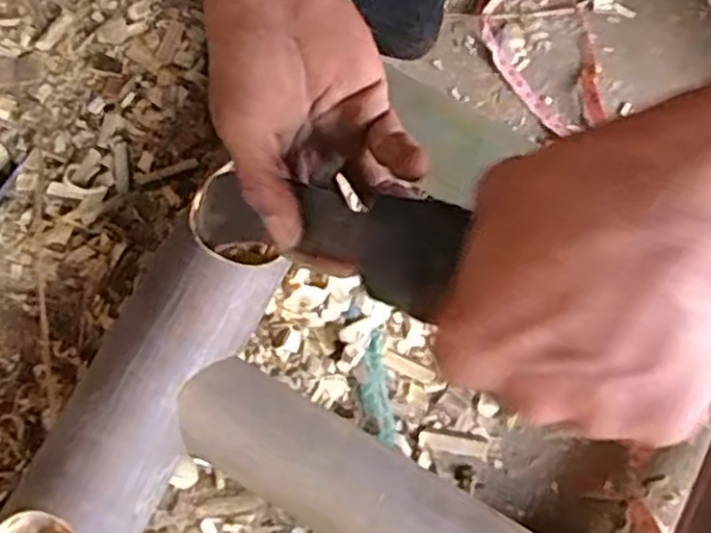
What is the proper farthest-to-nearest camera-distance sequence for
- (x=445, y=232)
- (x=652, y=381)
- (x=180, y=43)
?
(x=180, y=43) > (x=445, y=232) > (x=652, y=381)

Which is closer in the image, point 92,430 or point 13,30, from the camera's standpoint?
point 92,430

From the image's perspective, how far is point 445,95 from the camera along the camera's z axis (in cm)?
53.2

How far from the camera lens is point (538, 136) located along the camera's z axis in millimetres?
534

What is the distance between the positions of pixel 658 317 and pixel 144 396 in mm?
260

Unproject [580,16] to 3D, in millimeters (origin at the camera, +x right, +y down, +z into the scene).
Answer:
(159, -183, 551)

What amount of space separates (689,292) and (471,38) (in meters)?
0.347

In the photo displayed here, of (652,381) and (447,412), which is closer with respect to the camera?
(652,381)

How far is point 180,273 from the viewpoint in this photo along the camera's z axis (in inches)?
16.00

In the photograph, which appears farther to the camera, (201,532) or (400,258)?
(201,532)

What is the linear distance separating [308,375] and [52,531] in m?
0.176

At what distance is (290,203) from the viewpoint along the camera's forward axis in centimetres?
35.0

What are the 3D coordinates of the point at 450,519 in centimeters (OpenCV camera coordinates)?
(4.6, 13.0, 40.9)

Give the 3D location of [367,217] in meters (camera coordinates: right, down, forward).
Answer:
(0.004, -0.022, 0.320)

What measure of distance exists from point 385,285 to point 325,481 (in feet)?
0.473

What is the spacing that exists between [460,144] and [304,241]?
206 mm

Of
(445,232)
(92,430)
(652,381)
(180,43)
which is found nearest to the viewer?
(652,381)

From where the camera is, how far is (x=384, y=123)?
0.355 meters

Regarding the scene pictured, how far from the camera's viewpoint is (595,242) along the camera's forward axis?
0.760 feet

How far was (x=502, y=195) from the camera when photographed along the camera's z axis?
0.874ft

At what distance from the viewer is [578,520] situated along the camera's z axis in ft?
1.601

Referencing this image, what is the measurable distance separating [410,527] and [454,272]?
16.9 centimetres

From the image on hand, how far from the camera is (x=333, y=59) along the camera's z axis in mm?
351
